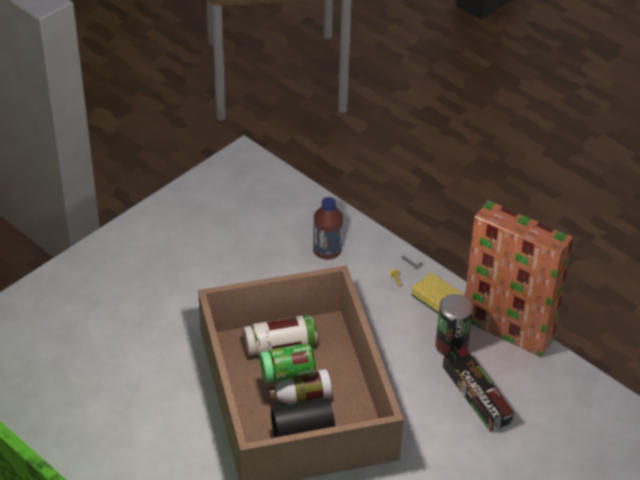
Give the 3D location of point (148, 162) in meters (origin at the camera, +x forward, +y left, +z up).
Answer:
(4.486, 0.514, 0.232)

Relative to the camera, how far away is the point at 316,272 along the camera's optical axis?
295.7cm

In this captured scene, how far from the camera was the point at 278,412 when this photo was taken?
107.98 inches

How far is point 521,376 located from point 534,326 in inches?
4.01

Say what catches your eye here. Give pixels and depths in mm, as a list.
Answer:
- bottle (327, 230): 3091 mm

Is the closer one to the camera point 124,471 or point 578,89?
point 124,471

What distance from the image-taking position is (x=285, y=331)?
2.922 metres

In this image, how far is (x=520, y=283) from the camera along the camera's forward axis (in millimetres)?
2872

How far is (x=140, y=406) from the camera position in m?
2.862

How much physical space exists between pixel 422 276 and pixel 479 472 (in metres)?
0.508

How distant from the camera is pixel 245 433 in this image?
2.817 meters

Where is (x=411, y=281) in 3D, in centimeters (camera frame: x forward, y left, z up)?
(311.1, -19.0, -8.6)

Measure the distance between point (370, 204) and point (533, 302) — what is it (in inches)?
60.23

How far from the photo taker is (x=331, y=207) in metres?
3.068

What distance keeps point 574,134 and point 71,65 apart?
1672 millimetres

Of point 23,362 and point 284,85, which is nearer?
point 23,362

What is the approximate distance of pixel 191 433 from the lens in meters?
2.818

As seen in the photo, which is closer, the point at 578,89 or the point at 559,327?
the point at 559,327
